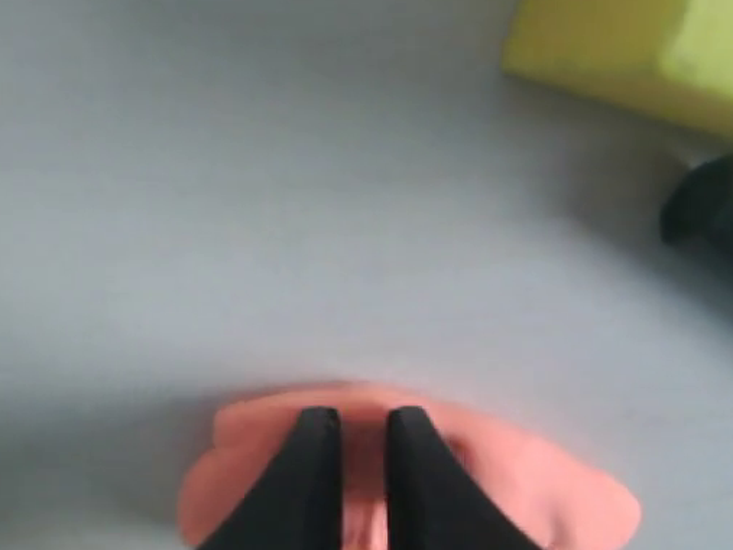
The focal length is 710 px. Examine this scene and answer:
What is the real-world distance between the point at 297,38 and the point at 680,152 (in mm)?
67

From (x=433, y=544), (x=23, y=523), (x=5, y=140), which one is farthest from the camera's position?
(x=23, y=523)

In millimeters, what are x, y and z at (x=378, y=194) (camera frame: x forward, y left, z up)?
(123, -2, 14)

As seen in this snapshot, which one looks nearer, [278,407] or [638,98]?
[638,98]

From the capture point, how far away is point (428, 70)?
11.7cm

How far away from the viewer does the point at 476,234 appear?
0.126 meters

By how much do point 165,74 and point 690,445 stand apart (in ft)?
0.386

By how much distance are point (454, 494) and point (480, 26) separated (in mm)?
73

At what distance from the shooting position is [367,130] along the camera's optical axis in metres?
0.120

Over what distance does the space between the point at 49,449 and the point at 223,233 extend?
54 mm

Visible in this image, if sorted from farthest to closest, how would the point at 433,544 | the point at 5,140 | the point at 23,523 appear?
1. the point at 23,523
2. the point at 5,140
3. the point at 433,544

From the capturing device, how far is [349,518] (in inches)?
4.84

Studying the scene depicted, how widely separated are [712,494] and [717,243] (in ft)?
0.185

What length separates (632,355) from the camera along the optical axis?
13.4 cm

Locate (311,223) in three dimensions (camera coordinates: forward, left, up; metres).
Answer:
(0.124, 0.010, 0.009)

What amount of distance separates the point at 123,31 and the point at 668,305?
10.5 cm

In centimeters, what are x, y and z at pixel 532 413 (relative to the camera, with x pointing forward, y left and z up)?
(13.6, -3.1, -2.6)

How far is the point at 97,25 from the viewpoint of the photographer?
0.371 feet

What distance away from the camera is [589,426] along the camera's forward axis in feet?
0.451

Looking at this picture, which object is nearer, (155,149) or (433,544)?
(433,544)

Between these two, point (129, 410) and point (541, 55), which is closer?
point (541, 55)

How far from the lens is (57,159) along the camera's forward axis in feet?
0.391

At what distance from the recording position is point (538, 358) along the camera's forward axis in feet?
0.436
